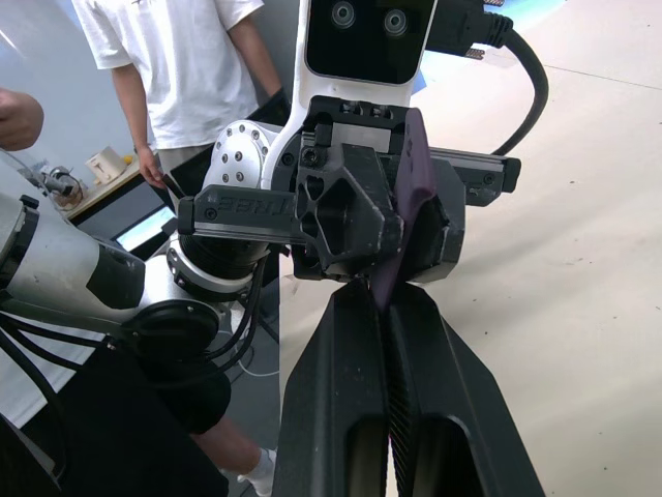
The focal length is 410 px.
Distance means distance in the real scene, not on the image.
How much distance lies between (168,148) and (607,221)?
1.157 meters

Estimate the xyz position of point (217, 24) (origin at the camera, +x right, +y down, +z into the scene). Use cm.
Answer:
(-31.8, -60.9, 107.8)

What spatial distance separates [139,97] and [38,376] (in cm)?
108.0

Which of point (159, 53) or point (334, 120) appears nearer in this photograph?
point (334, 120)

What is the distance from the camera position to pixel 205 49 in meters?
1.075

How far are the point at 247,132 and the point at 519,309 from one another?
20.2 centimetres

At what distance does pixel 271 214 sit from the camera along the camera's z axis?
133 mm

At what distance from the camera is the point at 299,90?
14.6 cm

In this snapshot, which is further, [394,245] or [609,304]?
[609,304]

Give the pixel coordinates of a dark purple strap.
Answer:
[413, 185]

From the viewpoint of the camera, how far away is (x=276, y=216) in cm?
13.3

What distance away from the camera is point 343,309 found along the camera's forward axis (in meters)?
0.075

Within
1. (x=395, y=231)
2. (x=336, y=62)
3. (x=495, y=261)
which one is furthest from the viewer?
(x=495, y=261)

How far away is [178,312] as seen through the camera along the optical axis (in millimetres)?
292

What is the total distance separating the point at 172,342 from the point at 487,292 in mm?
237

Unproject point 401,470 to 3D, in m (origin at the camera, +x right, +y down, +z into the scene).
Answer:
(0.011, 0.037, 0.067)

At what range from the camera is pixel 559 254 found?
10.74 inches

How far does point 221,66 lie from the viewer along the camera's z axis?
1113mm
